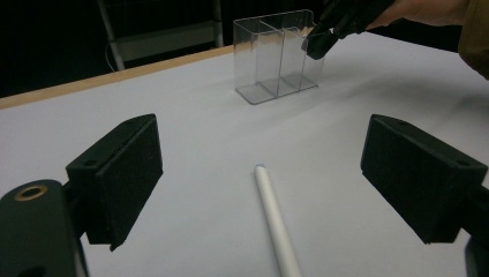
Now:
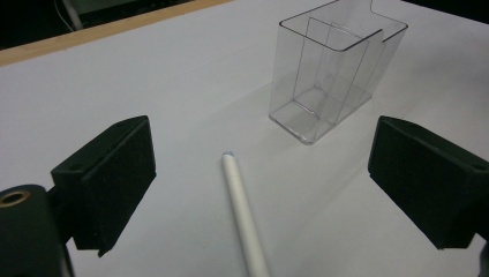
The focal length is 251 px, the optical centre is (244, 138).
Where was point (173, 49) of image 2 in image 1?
[210, 82]
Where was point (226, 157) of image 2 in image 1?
[258, 169]
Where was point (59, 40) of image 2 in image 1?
[114, 76]
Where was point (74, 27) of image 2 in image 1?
[117, 69]
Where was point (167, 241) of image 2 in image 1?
[204, 238]
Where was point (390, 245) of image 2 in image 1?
[420, 255]
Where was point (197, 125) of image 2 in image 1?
[232, 143]
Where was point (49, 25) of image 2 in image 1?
[97, 70]
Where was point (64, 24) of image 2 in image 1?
[109, 68]
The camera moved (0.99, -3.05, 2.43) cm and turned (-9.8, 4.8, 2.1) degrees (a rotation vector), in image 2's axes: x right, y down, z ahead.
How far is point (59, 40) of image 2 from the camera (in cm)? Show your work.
In image 1: (114, 76)
Lens distortion: small
With the camera's turn undone = (114, 76) rotated by (9.8, -4.8, -2.1) degrees = (74, 29)
Parallax in x = 74 - 59 = 15 px
Pixels from centre = 74 - 244 = -170 px
Depth = (focal length * move right - pixels from centre * move ahead) / parallax = (251 * 0.99 - (-170) * 2.43) / 15 = (248.49 - (-413.1)) / 15 = 661.59 / 15 = 44.1 cm
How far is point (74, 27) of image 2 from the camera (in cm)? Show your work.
In image 1: (117, 69)
Lens distortion: small
With the camera's turn undone = (117, 69) rotated by (9.8, -4.8, -2.1) degrees = (76, 21)
Parallax in y = 21 - 27 = -6 px, too small to triangulate
Depth: about 150.6 cm
